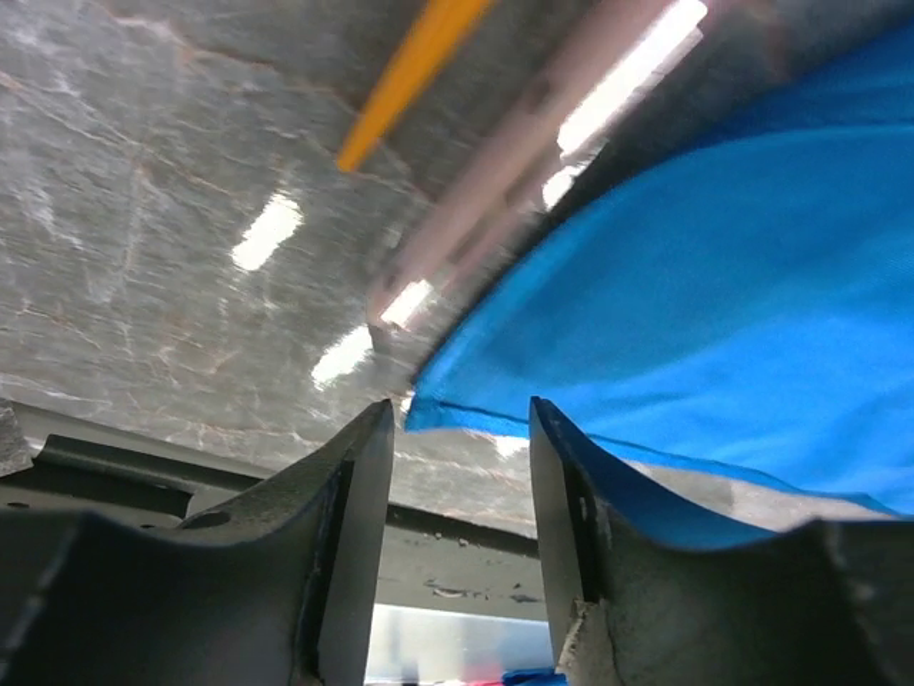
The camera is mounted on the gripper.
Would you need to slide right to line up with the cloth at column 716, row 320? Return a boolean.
true
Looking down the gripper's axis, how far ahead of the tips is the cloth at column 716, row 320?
1.2 cm
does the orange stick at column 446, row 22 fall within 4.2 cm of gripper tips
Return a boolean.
false
